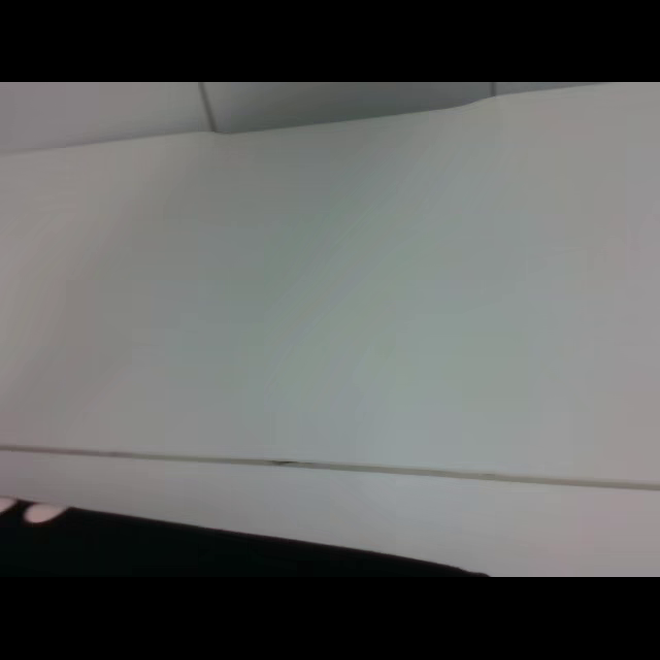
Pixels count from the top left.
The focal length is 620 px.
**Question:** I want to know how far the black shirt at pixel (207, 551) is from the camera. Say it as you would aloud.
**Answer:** Thirty-three centimetres

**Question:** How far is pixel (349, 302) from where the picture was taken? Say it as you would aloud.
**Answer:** Forty-nine centimetres

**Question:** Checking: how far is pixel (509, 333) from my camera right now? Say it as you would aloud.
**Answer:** Forty-two centimetres

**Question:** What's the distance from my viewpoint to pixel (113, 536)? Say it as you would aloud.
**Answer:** Thirty-four centimetres

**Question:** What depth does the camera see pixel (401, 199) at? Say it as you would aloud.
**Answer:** Sixty-two centimetres

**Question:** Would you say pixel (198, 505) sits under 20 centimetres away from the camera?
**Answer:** Nope

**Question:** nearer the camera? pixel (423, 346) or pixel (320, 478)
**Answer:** Pixel (320, 478)

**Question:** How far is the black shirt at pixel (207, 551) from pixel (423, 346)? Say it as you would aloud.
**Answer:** Nineteen centimetres

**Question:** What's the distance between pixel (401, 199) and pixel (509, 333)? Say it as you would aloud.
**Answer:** Twenty-four centimetres

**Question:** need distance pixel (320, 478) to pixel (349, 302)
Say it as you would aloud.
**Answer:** Seventeen centimetres

